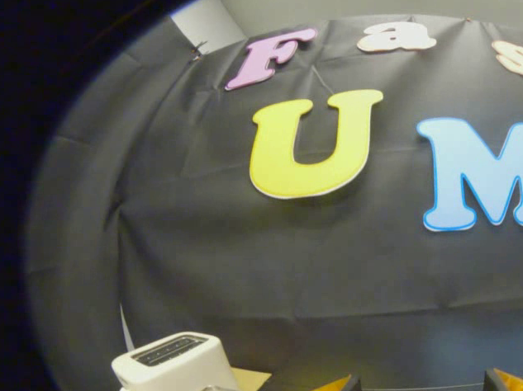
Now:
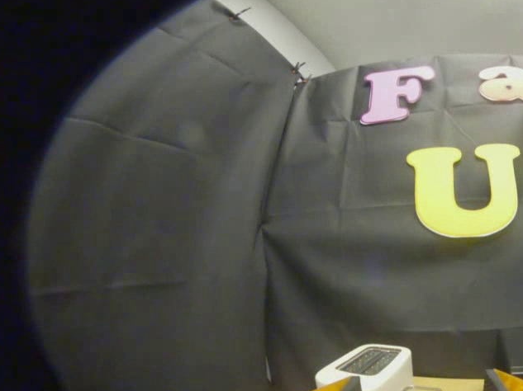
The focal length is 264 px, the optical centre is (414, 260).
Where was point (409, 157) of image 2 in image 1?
[256, 115]
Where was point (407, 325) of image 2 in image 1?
[237, 310]
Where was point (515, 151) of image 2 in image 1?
[377, 96]
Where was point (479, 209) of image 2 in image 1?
[320, 161]
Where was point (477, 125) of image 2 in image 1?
[342, 76]
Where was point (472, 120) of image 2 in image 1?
[338, 72]
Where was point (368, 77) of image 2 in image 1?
[250, 45]
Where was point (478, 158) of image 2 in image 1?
[331, 107]
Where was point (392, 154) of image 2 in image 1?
[244, 116]
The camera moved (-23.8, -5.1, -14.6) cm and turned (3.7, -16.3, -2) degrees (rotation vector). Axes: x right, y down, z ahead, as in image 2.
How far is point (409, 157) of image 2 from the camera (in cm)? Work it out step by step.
Same point in image 1: (256, 115)
Lens distortion: too large to triangulate
Depth ≈ 80.6 cm
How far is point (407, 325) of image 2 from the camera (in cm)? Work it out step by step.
Same point in image 1: (237, 310)
Lens distortion: too large to triangulate
Depth ≈ 73.8 cm
